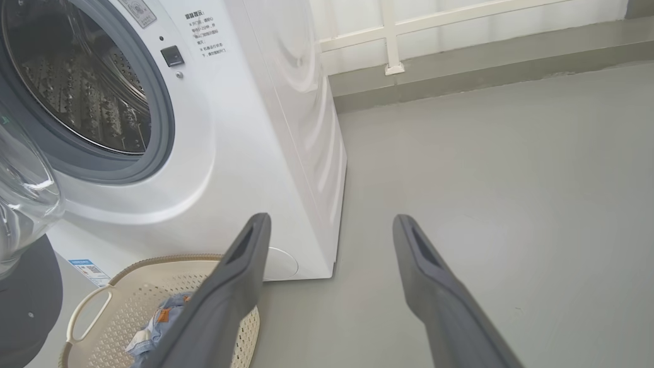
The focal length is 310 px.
From the lens, the spot at <476, 189> is about 74.1 cm away.
Between the spot at <506, 249> and the spot at <179, 10>, the one closer to the camera is the spot at <179, 10>.
The distance from the camera to the spot at <598, 202> is 62.0 cm.
Comparing the spot at <431, 43> with the spot at <640, 274>, the nearer to the camera is the spot at <640, 274>.
The camera is separated from the spot at <504, 67> by 107.7 cm.
